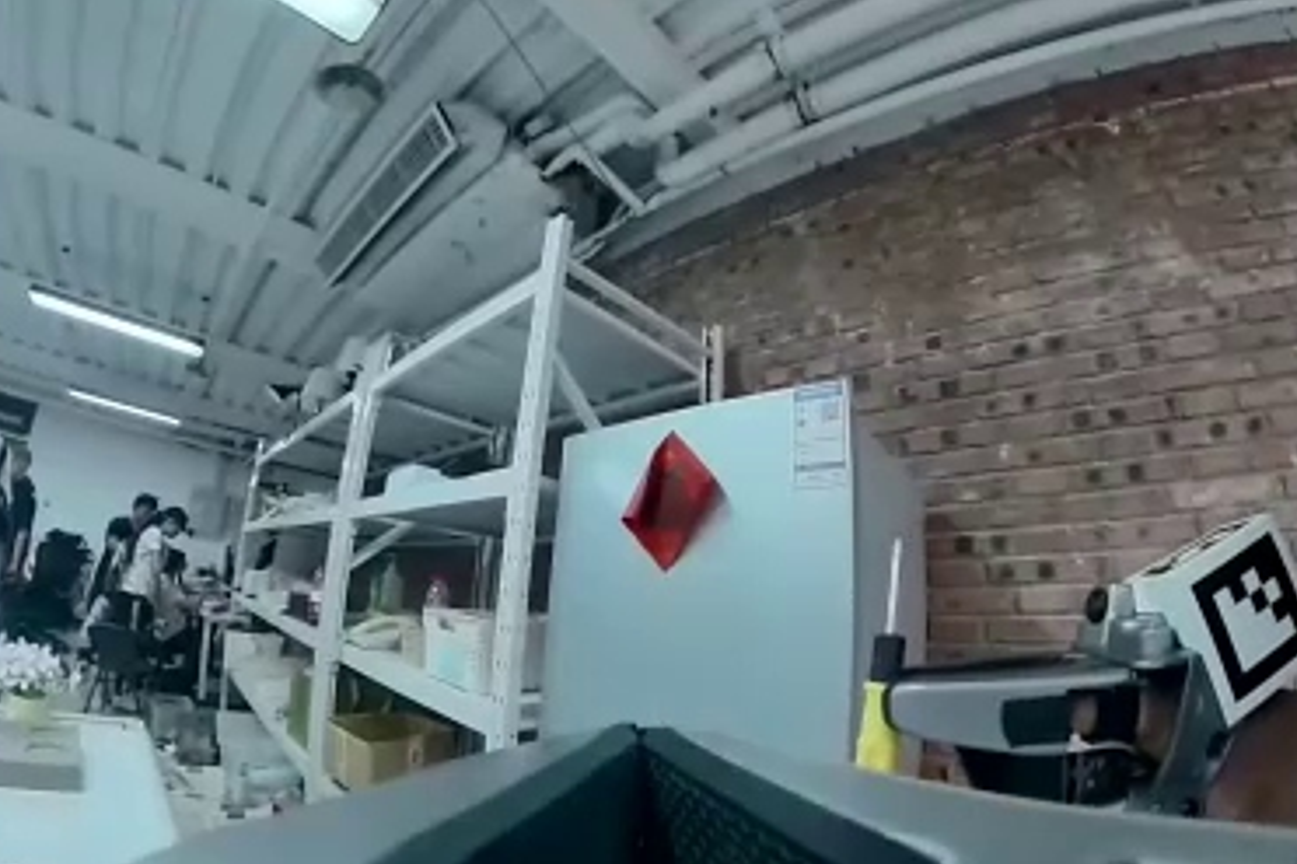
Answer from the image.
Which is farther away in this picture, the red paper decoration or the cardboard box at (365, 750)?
cardboard box

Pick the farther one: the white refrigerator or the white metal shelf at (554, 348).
white metal shelf

